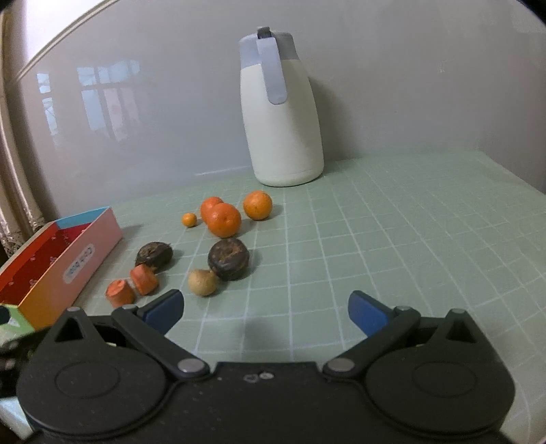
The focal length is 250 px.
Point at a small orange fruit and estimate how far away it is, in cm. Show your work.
Position in the image: (258, 204)
Opposite edges: (257, 190), (257, 220)
Size in pixels = 220 − 190 = 30 px
Actual size ≈ 3.8 cm
Distance = focal length × actual size / size in pixels = 250 × 3.8 / 30 = 31.7 cm
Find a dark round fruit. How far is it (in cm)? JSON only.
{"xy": [228, 255], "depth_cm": 23.8}
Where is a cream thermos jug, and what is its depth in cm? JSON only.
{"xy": [277, 102], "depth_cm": 30.2}
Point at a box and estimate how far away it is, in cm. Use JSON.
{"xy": [57, 275], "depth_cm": 22.2}
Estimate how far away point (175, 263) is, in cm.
28.4
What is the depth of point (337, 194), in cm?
36.0
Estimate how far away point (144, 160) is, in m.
0.534
